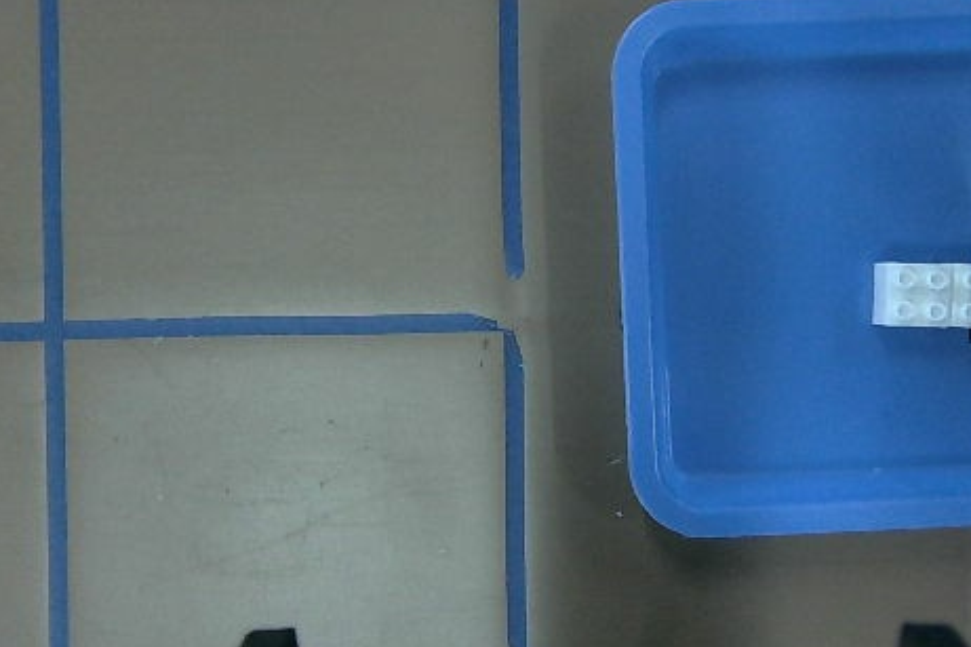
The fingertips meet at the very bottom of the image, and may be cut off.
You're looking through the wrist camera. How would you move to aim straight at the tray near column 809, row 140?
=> right 0.132 metres and up 0.094 metres
